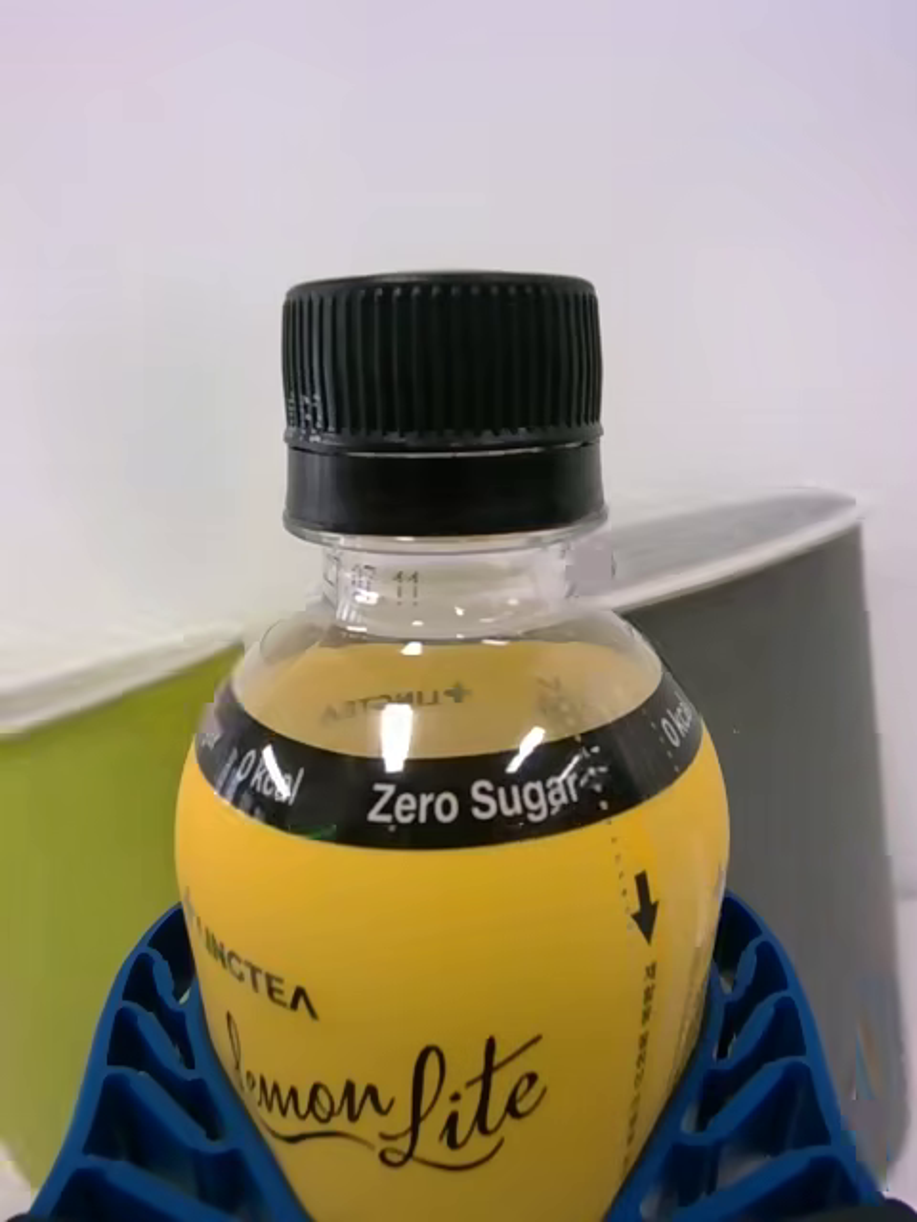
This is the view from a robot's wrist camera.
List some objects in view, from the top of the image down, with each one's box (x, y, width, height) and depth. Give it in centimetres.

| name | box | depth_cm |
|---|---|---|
| gray container | [575, 493, 332, 685] | 19.2 |
| green container | [0, 647, 237, 539] | 28.8 |

